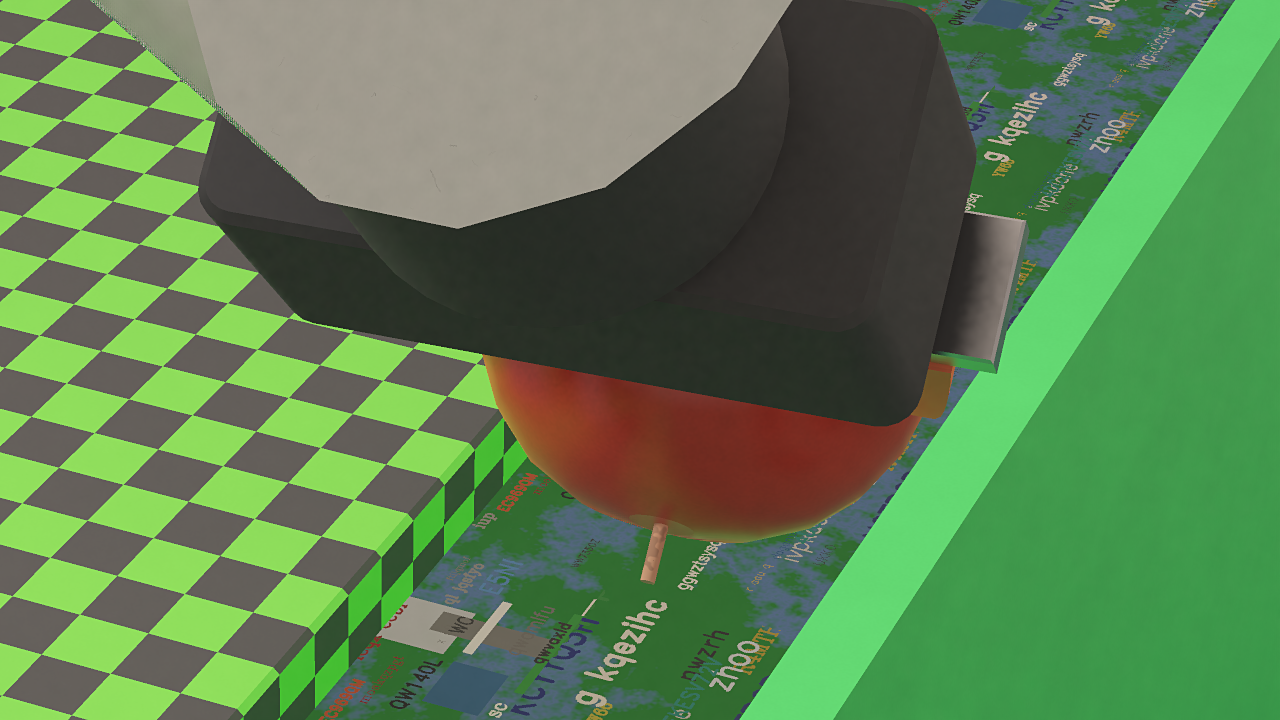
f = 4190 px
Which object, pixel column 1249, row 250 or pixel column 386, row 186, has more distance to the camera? pixel column 1249, row 250
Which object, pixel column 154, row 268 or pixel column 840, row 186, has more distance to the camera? pixel column 154, row 268
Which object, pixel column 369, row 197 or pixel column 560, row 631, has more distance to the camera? pixel column 560, row 631
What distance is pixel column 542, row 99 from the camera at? 47.0 cm
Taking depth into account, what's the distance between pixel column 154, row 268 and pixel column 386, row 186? 93.7 cm
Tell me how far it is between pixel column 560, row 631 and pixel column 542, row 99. 196.5 cm
